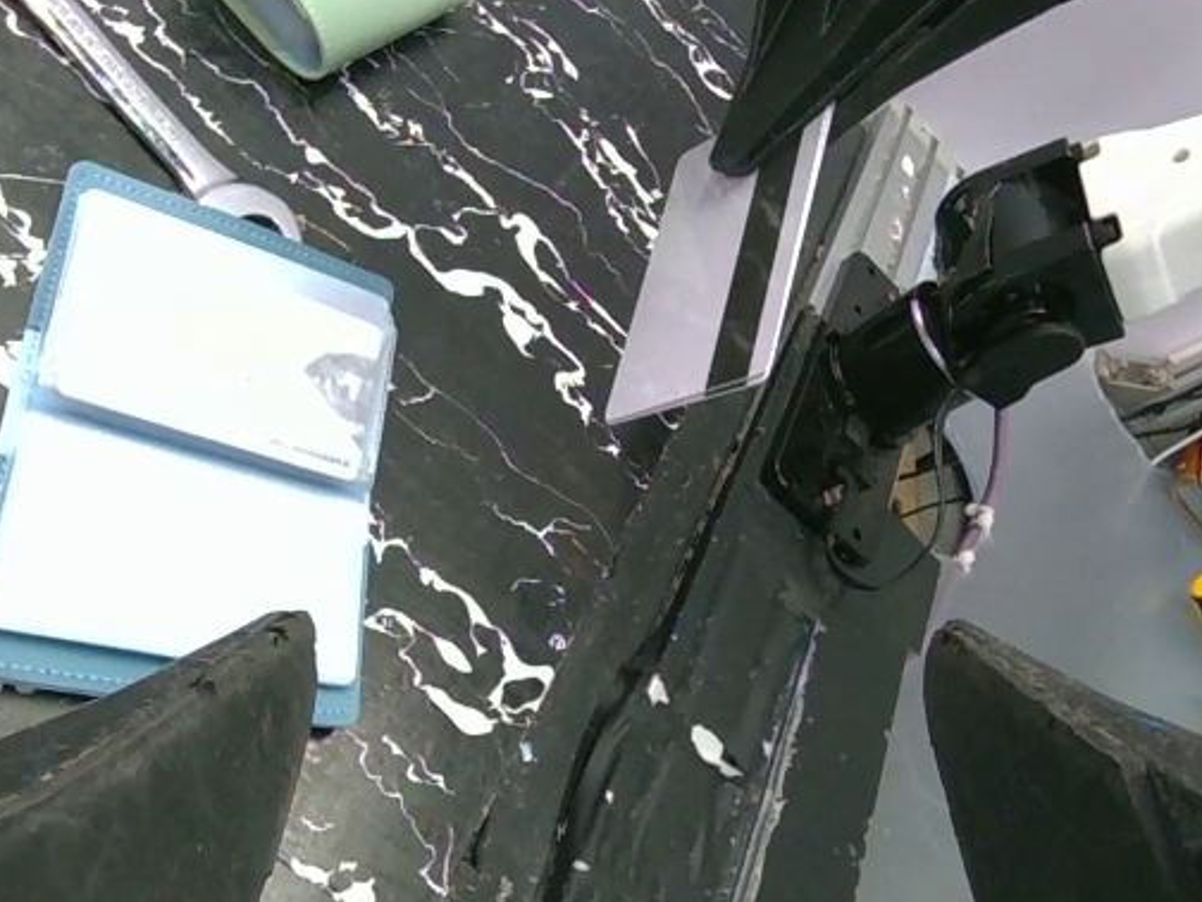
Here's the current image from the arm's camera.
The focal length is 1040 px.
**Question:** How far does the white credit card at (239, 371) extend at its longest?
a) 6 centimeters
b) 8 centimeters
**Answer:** b) 8 centimeters

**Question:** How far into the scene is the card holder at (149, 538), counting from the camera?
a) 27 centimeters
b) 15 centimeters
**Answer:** a) 27 centimeters

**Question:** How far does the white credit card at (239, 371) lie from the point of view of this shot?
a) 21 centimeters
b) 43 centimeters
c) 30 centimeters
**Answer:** c) 30 centimeters

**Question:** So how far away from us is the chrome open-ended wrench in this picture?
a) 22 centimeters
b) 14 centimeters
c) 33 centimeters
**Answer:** c) 33 centimeters

